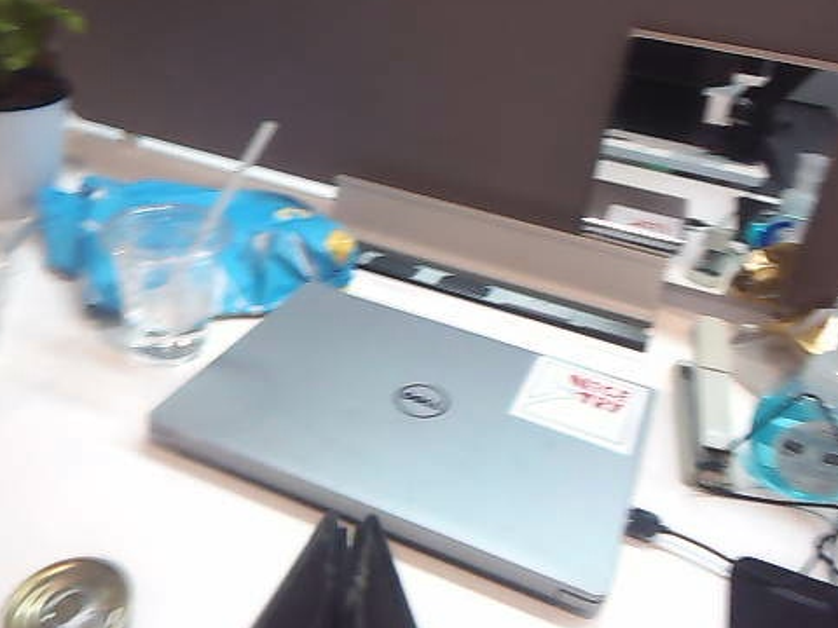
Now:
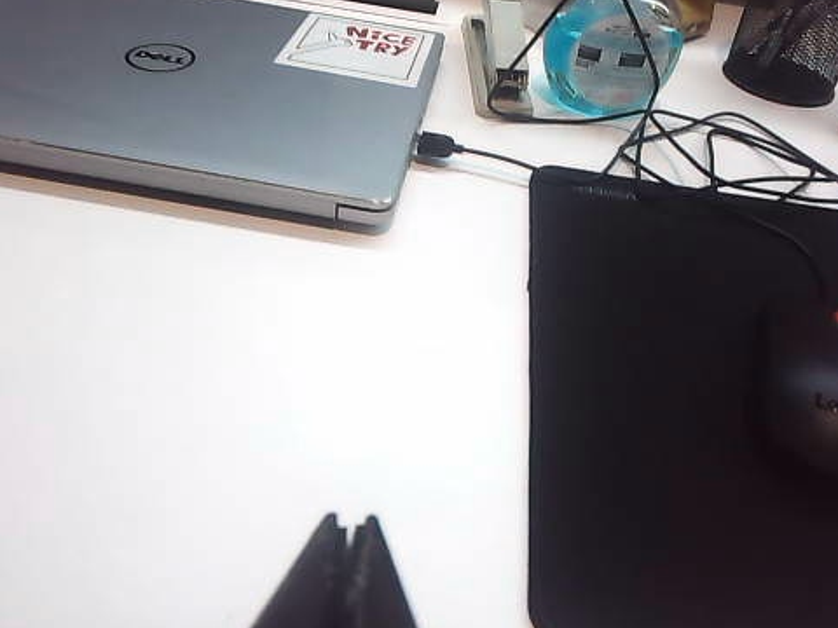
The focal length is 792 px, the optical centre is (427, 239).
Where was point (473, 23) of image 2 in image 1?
[683, 370]
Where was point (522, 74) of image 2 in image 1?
[728, 453]
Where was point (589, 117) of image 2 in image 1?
[788, 499]
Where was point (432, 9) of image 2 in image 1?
[643, 345]
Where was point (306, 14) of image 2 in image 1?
[538, 357]
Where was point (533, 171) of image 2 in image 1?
[731, 564]
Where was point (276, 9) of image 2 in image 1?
[515, 350]
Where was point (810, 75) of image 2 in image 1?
out of view
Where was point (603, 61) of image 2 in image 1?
[806, 455]
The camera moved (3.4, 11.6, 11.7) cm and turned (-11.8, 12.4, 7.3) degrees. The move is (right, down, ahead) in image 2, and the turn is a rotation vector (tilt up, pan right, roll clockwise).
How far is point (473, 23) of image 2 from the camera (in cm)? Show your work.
Match in image 1: (683, 370)
Lens distortion: small
With the camera's turn undone = (683, 370) rotated by (11.8, -12.4, -7.3) degrees = (505, 182)
Disparity in y = 182 - 23 = 159 px
Pixels from centre = 182 - 239 = -57 px
Depth = (focal length * move down - pixels from centre * move ahead) / disparity = (792 * 11.6 - (-57) * 11.7) / 159 = (9187.2 - (-666.9)) / 159 = 9854.1 / 159 = 62.0 cm
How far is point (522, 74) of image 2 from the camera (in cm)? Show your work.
Match in image 1: (728, 453)
Lens distortion: small
With the camera's turn undone = (728, 453) rotated by (11.8, -12.4, -7.3) degrees = (551, 252)
Disparity in y = 252 - 74 = 178 px
Pixels from centre = 252 - 239 = 13 px
Depth = (focal length * move down - pixels from centre * move ahead) / disparity = (792 * 11.6 - 13 * 11.7) / 178 = (9187.2 - 152.1) / 178 = 9035.1 / 178 = 50.8 cm
